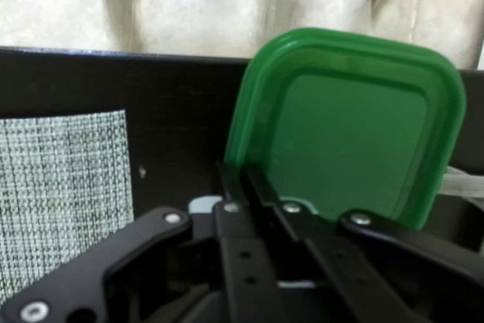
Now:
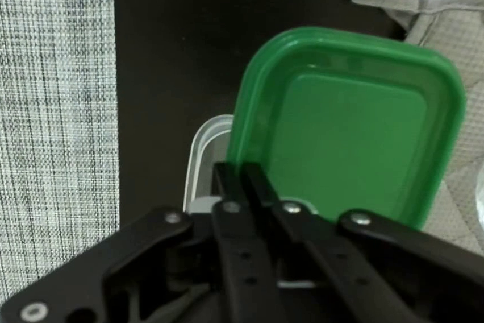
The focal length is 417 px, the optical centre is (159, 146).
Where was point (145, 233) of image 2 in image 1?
on the gripper
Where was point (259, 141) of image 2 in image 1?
moved
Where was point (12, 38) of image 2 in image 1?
[9, 261]
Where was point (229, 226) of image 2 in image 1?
on the gripper
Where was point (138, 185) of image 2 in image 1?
out of view
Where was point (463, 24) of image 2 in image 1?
out of view
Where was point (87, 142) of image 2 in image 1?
out of view
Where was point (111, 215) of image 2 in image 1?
out of view
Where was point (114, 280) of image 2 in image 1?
on the gripper
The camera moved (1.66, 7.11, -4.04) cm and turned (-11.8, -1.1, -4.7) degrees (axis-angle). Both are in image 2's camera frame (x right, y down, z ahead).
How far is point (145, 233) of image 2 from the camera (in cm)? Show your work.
Same point in image 1: it moves with the camera, so can't triangulate
Depth by eye ≈ 11.2 cm
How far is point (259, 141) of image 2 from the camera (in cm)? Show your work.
Same point in image 1: it moved, so can't triangulate
Depth by eye ≈ 16.6 cm
